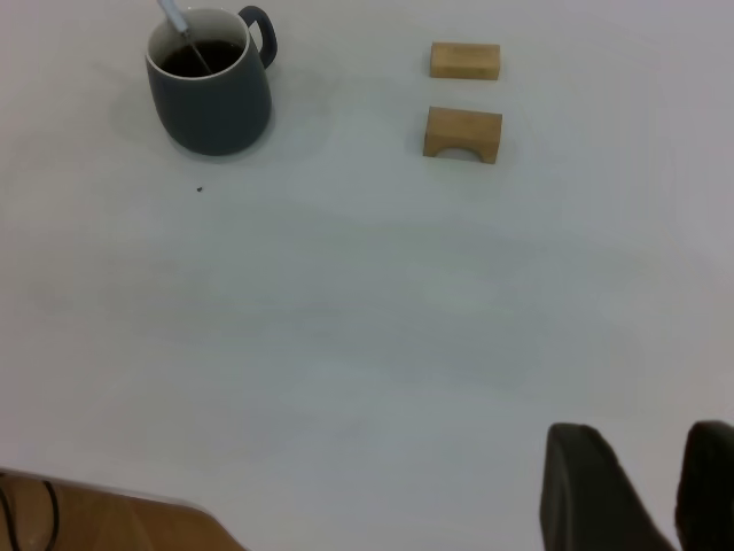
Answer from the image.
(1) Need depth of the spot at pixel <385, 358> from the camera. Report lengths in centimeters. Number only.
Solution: 50.3
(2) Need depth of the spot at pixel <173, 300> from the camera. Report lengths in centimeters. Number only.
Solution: 52.5
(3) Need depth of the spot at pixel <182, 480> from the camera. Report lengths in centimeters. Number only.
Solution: 46.0
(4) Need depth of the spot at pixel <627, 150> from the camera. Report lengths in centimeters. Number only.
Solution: 59.9
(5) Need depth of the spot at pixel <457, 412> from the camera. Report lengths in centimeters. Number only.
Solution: 48.4
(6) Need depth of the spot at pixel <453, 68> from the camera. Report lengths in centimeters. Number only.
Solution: 62.9
